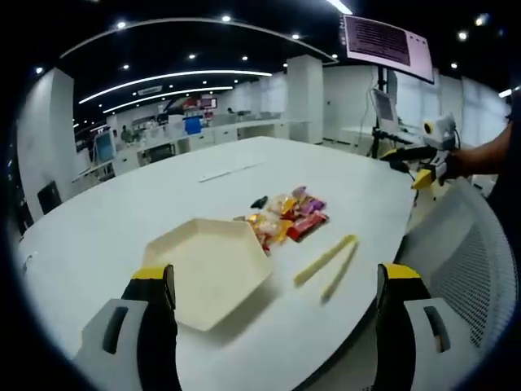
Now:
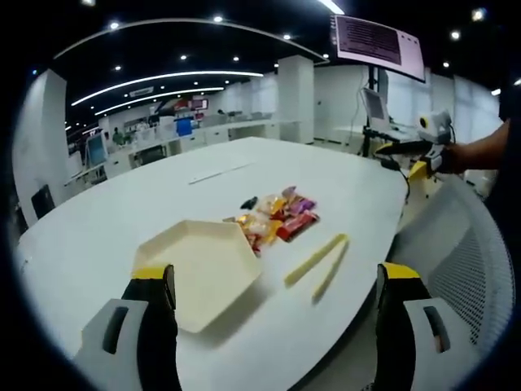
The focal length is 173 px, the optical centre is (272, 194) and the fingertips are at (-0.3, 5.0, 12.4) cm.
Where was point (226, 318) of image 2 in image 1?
[235, 317]
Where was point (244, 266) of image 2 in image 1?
[253, 266]
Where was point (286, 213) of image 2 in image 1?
[297, 213]
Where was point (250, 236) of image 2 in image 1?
[260, 235]
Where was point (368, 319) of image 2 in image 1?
[373, 319]
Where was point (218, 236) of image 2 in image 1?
[228, 235]
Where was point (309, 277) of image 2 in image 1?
[318, 277]
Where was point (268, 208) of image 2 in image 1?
[278, 208]
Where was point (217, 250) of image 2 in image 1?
[227, 249]
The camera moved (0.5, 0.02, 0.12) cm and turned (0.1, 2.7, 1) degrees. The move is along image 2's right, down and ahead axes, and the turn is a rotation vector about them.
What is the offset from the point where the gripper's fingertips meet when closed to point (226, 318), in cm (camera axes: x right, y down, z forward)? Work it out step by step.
Same point in image 1: (235, 317)
Lens distortion: too large to triangulate
Estimated depth ≈ 16.9 cm
Right of the camera ≈ -5.7 cm
Down from the camera ≈ 15.6 cm
Offset = (right, down, depth) - fingertips = (-5.7, 15.6, 16.9) - (-0.3, 5.0, 12.4) = (-5.4, 10.6, 4.5) cm
Between the fingers? no
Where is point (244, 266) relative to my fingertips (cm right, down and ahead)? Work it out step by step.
Same point in image 1: (253, 266)
Lens distortion: small
Without the rotation = (253, 266) rotated by (-0.1, -2.7, -1) degrees = (246, 267)
Disparity in x = 246 - 244 = 2 px, too small to triangulate
Estimated depth ≈ 24.3 cm
Right of the camera ≈ -4.2 cm
Down from the camera ≈ 11.0 cm
Offset = (right, down, depth) - fingertips = (-4.2, 11.0, 24.3) - (-0.3, 5.0, 12.4) = (-3.9, 6.0, 11.9) cm
Between the fingers? no
